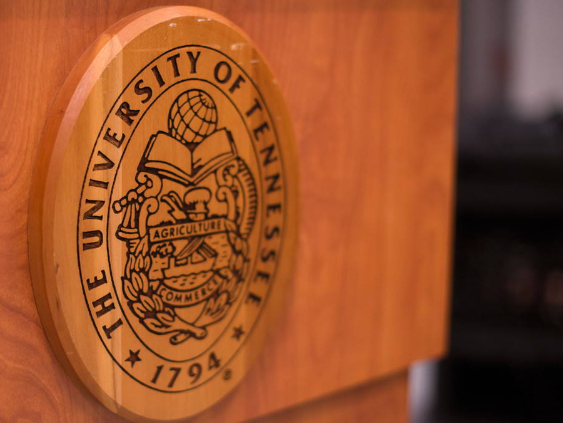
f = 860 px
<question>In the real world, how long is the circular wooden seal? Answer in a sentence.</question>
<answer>The real-world length of the circular wooden seal comes to approximately 0.300 metres.</answer>
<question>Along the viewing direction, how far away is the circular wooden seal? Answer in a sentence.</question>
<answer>The circular wooden seal appears at a camera distance of 0.626 metres.</answer>
